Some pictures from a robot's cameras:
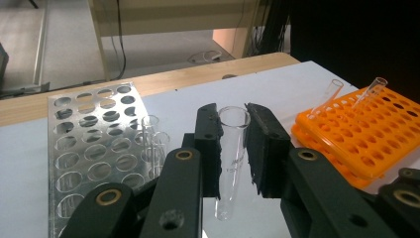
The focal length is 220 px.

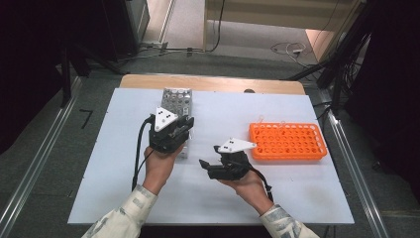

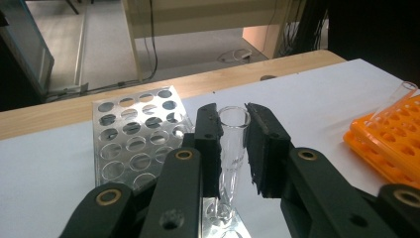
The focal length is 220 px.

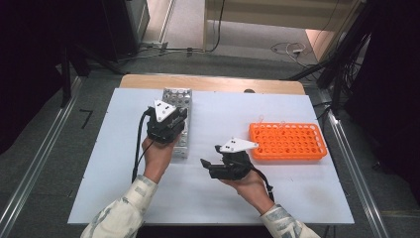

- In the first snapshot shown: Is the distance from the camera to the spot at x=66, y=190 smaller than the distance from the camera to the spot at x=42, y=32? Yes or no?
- Yes.
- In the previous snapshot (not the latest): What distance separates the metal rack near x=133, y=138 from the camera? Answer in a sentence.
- The metal rack near x=133, y=138 has a depth from the camera of 21.9 cm.
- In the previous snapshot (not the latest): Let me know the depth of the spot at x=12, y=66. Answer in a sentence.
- The spot at x=12, y=66 appears at a camera distance of 106.1 cm.
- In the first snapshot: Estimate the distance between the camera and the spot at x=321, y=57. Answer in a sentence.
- The spot at x=321, y=57 appears at a camera distance of 124.1 cm.
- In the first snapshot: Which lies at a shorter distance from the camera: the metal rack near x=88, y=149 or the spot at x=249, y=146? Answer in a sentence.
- Weighing the metal rack near x=88, y=149 against the spot at x=249, y=146 for camera distance, the nearer is the spot at x=249, y=146.
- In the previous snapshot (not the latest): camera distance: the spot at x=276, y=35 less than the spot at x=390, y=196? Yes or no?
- No.
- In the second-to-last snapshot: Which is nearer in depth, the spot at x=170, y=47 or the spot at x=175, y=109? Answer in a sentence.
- Between the spot at x=175, y=109 and the spot at x=170, y=47, the nearer to the camera turns out to be the spot at x=175, y=109.
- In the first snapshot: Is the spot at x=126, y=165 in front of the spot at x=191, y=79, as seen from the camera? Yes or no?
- Yes.
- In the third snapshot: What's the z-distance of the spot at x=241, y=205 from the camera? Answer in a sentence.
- By my estimate, the spot at x=241, y=205 is 24.6 cm from the camera.
